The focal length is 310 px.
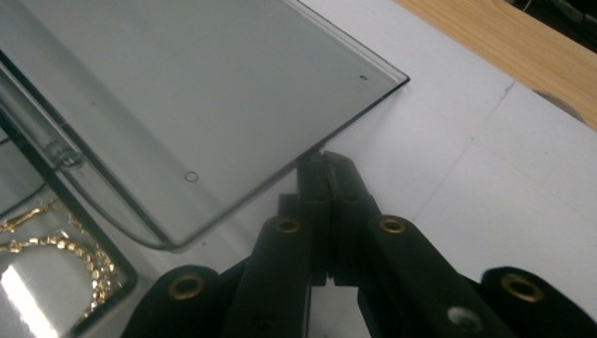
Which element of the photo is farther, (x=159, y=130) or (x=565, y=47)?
(x=565, y=47)

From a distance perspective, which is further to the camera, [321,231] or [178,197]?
[178,197]

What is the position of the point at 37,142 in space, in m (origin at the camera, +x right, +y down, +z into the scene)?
(-0.076, -0.008, 0.089)

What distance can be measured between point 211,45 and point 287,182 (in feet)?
0.256

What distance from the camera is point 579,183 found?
5.09 inches

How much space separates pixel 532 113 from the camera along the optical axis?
0.473 ft

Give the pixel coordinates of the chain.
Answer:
(49, 244)

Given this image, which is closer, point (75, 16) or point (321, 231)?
point (321, 231)

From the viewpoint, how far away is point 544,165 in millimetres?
132

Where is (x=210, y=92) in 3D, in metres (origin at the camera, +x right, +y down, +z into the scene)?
(-0.036, -0.032, 0.127)

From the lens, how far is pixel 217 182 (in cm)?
11.0

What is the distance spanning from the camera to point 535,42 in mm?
199

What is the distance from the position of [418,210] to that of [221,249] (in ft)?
0.239

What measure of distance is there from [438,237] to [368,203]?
4.8 centimetres

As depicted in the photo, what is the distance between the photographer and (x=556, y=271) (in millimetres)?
111

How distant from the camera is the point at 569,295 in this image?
0.107 metres

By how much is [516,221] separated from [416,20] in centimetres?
11.3

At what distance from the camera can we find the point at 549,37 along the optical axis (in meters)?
0.203
